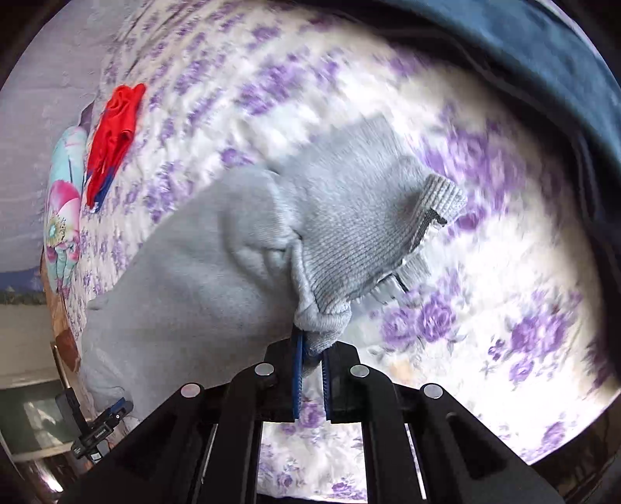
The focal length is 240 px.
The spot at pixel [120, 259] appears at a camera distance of 27 cm.
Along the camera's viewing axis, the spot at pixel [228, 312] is 13 cm out.
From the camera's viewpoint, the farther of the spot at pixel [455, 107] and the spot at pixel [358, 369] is the spot at pixel [455, 107].
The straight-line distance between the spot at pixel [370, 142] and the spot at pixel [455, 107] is 6 cm.
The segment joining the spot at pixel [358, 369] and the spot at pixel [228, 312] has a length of 9 cm.
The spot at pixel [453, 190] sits 8 cm from the camera.
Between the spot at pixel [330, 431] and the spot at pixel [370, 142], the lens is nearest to the spot at pixel [370, 142].
